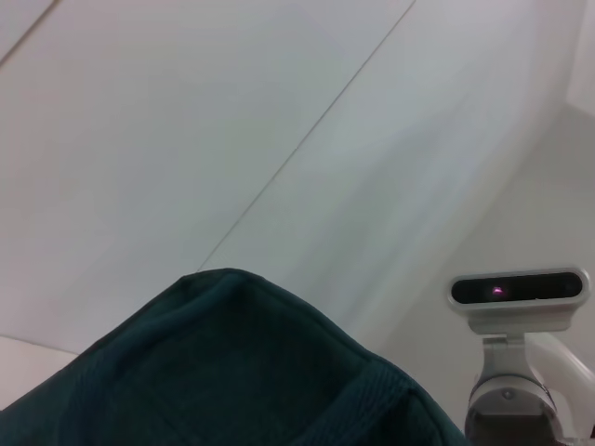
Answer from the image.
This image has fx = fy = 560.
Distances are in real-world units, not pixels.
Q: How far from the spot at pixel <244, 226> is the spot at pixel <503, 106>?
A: Roughly 75.4 centimeters in a straight line.
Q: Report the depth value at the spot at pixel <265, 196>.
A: About 74.6 centimeters from the camera.
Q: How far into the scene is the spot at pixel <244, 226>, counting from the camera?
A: Estimated at 74.9 centimeters.
